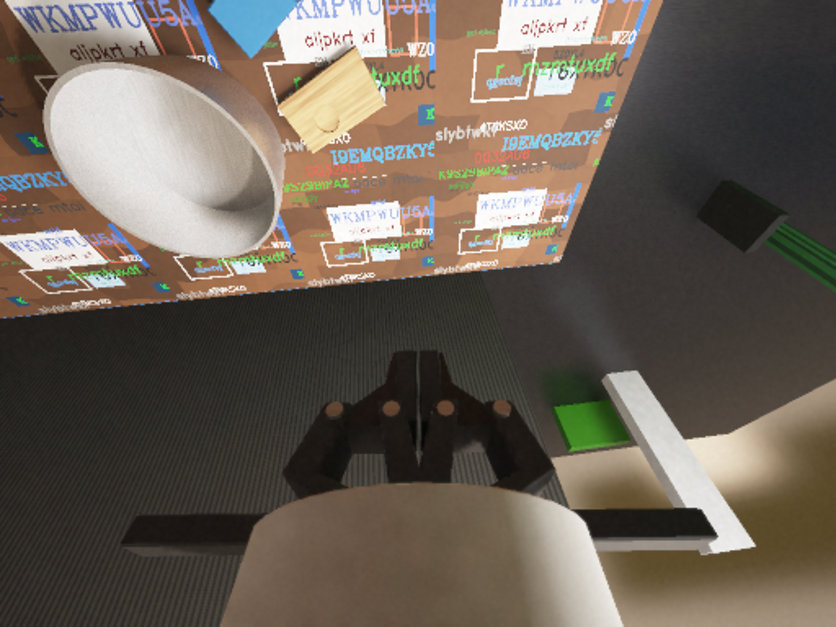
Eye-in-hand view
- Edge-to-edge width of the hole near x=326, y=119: 2 cm
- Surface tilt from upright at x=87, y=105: 6°
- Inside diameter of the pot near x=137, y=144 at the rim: 13 cm
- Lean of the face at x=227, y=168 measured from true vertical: 90°
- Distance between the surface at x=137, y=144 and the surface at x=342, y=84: 18 cm
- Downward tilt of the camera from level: 41°
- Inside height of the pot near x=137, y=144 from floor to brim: 6 cm
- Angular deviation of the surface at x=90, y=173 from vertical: 5°
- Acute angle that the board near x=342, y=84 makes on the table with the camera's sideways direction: 28°
